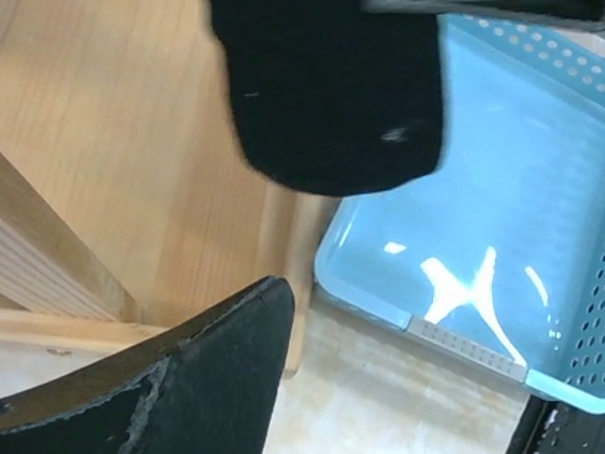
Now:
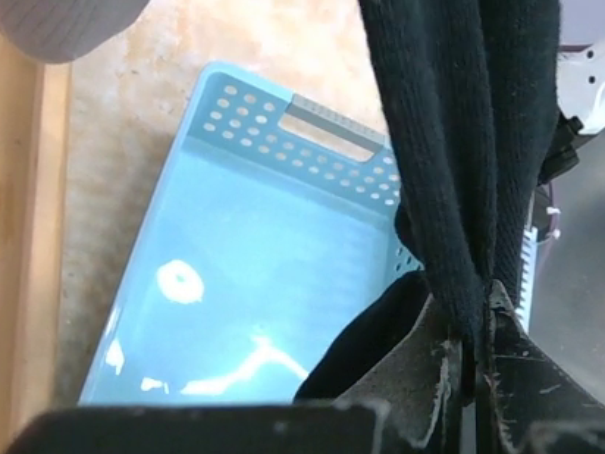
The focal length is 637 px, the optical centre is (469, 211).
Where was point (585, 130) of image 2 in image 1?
out of view
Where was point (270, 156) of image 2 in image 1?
[519, 47]
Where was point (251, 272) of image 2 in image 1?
[491, 150]
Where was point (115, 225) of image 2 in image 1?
hidden
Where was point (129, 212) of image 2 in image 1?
hidden
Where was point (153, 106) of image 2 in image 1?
out of view
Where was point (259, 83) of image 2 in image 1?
out of view
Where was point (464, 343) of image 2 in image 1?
on the gripper
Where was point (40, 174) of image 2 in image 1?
hidden
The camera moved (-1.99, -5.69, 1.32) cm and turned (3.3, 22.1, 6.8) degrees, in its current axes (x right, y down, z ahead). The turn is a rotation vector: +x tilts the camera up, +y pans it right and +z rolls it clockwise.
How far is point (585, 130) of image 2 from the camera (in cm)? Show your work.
Same point in image 1: out of view, so can't triangulate
Depth ≈ 56.9 cm
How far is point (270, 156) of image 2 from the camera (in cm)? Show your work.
Same point in image 1: (519, 47)
Lens distortion: small
With the camera's turn undone = (519, 47) rotated by (-3.3, -22.1, -6.8) degrees = (249, 89)
Parallax in y = 89 − 156 = -67 px
Pixels from centre = 89 − 211 = -122 px
Depth = (focal length × move down − pixels from centre × move ahead) ÷ parallax = (637 × (-5.69) − (-122) × 1.32) ÷ (-67) = (-3624.53 − (-161.04)) ÷ (-67) = -3463.49 ÷ (-67) = 51.7 cm
